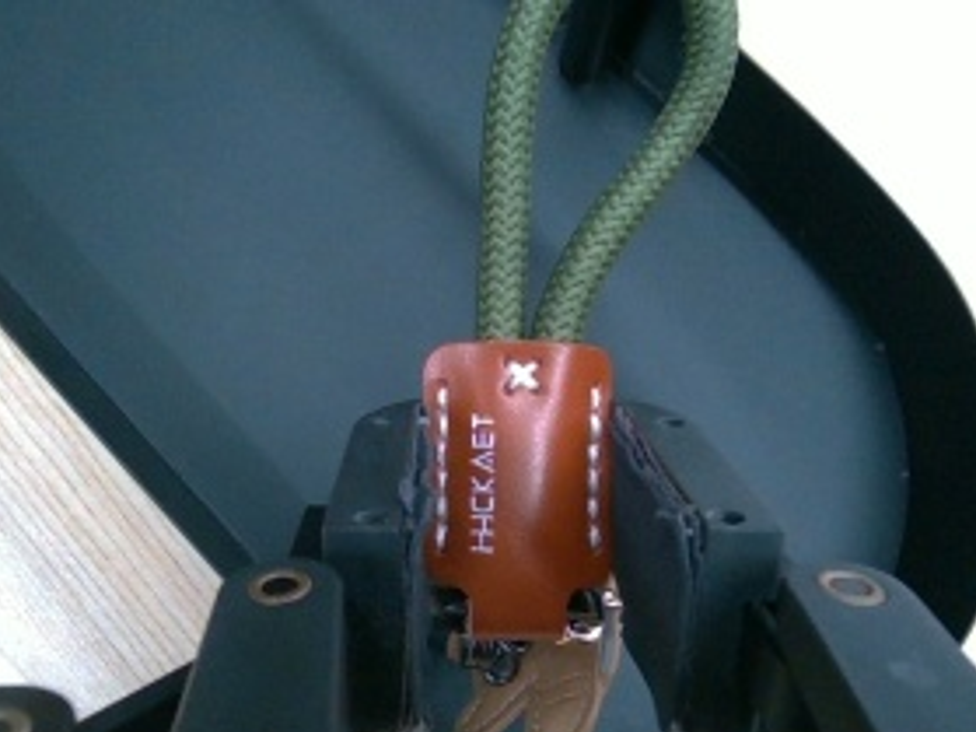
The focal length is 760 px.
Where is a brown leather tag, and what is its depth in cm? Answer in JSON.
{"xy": [519, 394], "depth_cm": 8.4}
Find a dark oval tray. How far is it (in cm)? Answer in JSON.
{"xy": [180, 169], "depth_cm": 18.7}
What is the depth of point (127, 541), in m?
0.172
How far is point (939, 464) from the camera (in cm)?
17.0
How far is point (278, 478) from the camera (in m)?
0.175
